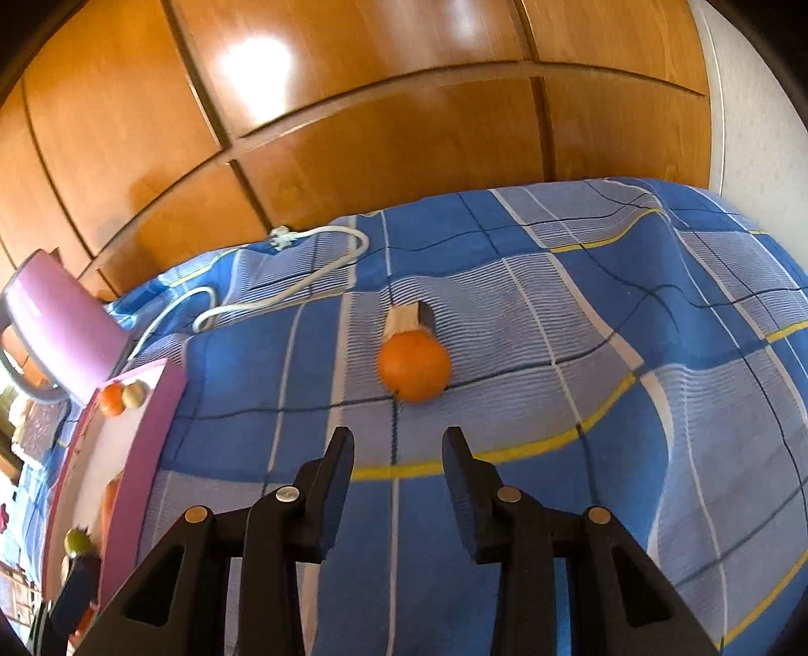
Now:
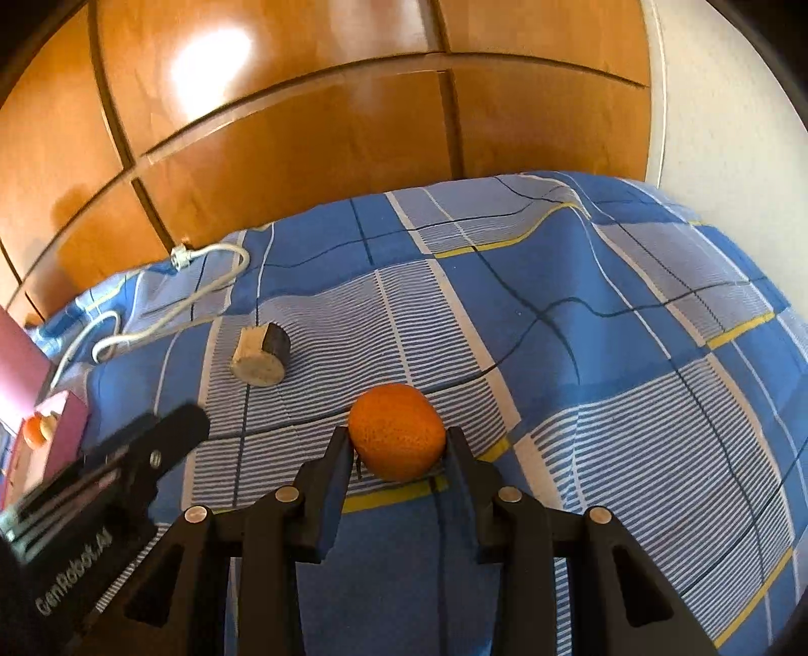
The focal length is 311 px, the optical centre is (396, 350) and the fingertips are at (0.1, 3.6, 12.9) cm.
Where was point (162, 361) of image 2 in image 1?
[289, 330]
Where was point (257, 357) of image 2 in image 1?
[413, 329]
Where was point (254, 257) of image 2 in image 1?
[374, 240]
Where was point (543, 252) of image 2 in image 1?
[640, 253]
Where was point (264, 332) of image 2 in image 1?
[415, 308]
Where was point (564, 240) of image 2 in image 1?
[654, 242]
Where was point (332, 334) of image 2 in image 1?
[473, 311]
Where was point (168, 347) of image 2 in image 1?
[294, 317]
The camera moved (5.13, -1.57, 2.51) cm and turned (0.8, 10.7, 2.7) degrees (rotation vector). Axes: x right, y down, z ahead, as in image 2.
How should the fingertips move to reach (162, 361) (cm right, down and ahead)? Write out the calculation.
Same point in image 1: (289, 330)
Lens distortion: too large to triangulate
Depth by eye ≈ 19.3 cm
Right of the camera ≈ -18.3 cm
Down from the camera ≈ 0.9 cm
Offset = (right, down, depth) − fingertips = (-18.3, 0.9, 19.3) − (0.1, 3.6, 12.9) = (-18.4, -2.7, 6.4) cm
Is that point where the fingertips would close? no
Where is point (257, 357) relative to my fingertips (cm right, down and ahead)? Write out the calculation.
Same point in image 1: (413, 329)
Lens distortion: too large to triangulate
Depth by eye ≈ 15.2 cm
Right of the camera ≈ -7.3 cm
Down from the camera ≈ 0.3 cm
Offset = (right, down, depth) − fingertips = (-7.3, 0.3, 15.2) − (0.1, 3.6, 12.9) = (-7.4, -3.3, 2.3) cm
Is that point where the fingertips would close? no
